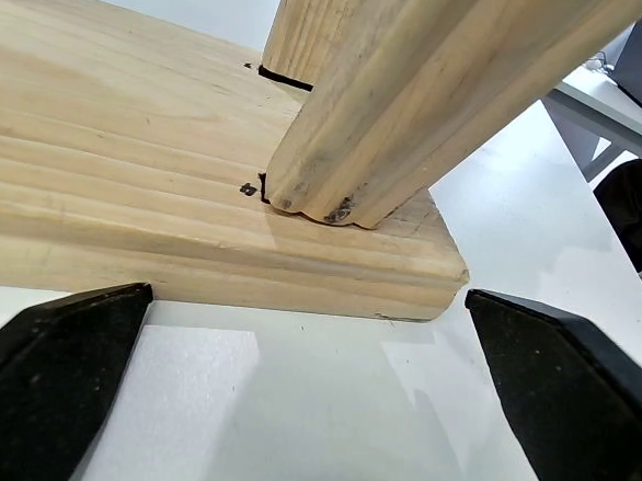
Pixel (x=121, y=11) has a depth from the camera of 190 mm.
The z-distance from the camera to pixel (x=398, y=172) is 94 mm.
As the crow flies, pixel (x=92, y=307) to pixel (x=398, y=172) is 82 mm.
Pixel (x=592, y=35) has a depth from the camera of 67 mm.
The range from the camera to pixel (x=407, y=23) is 68 mm.
